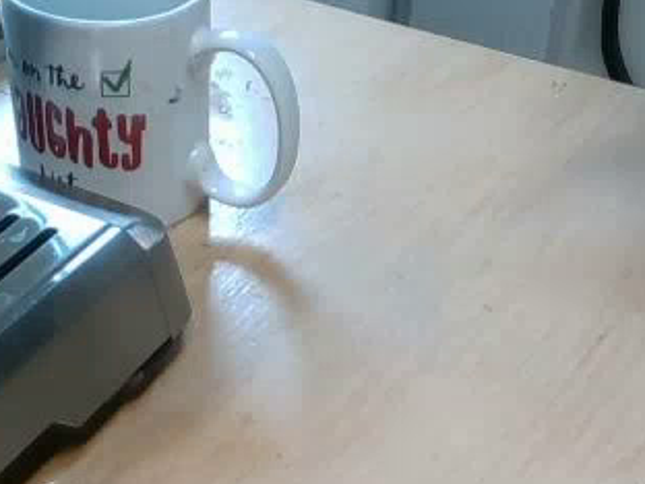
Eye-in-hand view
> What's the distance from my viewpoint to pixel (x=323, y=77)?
643 mm
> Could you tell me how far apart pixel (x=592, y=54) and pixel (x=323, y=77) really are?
945 mm
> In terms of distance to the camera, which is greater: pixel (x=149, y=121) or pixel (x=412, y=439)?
Pixel (x=149, y=121)
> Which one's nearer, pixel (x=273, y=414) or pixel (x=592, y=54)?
Pixel (x=273, y=414)
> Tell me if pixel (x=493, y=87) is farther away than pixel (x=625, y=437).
Yes
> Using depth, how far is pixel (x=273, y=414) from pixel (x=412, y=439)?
48 mm
